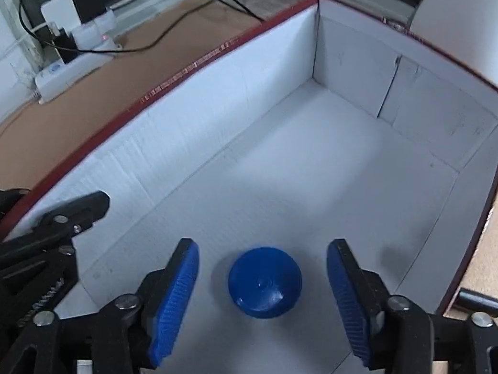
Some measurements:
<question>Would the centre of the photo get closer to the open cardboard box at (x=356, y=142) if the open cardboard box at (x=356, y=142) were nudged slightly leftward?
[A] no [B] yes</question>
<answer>[B]</answer>
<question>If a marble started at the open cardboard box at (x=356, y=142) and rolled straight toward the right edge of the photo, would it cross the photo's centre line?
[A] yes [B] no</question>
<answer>[B]</answer>
